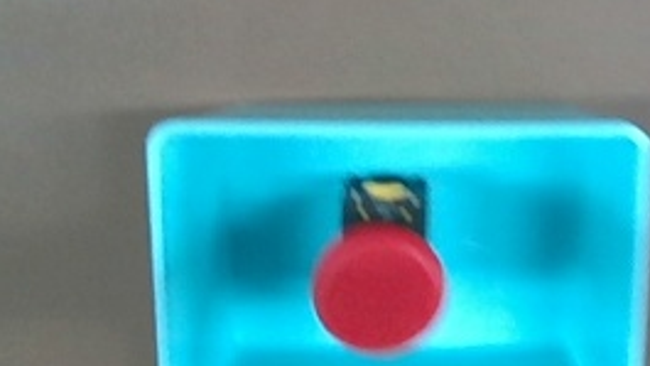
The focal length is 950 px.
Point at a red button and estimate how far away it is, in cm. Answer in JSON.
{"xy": [381, 278], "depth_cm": 26.8}
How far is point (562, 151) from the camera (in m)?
0.34
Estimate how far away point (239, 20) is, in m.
0.33
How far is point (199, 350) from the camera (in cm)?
31.8
